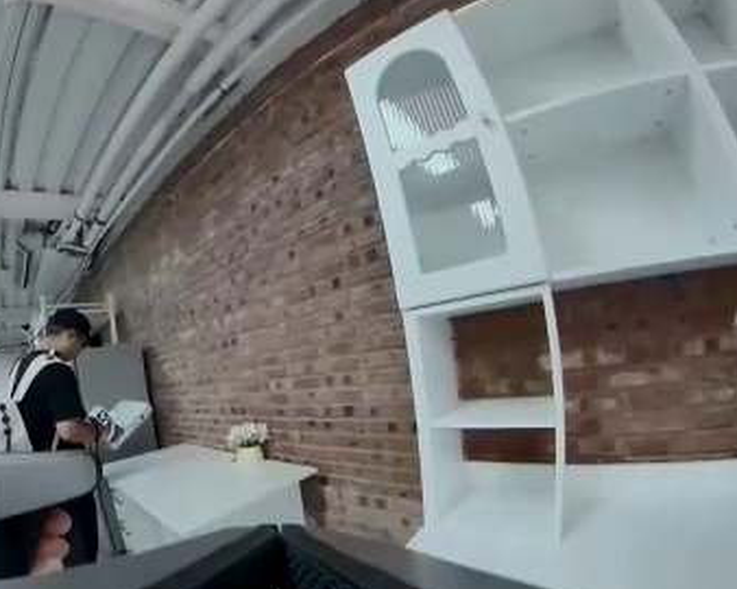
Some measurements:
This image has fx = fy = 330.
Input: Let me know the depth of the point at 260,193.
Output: 142.5cm.
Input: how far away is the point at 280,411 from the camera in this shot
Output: 130.3cm.
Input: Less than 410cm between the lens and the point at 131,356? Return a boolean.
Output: True
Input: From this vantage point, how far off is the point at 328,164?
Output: 124.1cm.
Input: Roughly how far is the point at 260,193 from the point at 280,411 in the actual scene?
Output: 98.2cm.
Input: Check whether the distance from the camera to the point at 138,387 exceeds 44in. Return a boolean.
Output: True
